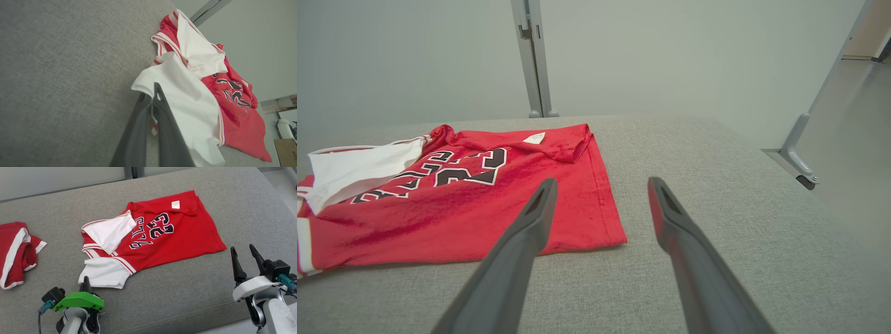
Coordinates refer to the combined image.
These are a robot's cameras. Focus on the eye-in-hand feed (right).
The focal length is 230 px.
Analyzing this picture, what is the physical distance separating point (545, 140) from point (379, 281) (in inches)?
9.33

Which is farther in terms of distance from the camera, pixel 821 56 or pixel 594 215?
pixel 821 56

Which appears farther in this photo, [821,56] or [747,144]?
[821,56]

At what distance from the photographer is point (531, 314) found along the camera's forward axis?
18.5cm

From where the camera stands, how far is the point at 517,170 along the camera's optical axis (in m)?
0.300

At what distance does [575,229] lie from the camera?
0.239 metres

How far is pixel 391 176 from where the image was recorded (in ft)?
0.907

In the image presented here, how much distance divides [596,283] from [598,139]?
9.32 inches

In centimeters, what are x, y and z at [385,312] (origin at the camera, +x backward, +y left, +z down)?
(-18.0, 17.4, 12.2)

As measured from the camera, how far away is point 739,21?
25.92 inches

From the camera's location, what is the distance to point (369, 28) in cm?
62.5

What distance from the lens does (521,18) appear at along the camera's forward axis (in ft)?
2.113

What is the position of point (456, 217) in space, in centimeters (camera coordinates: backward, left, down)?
(-24.6, 14.8, 5.5)

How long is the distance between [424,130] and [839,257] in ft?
2.065

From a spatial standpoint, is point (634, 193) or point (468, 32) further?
point (468, 32)

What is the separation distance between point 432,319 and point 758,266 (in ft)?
0.964

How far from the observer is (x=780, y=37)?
0.681 meters
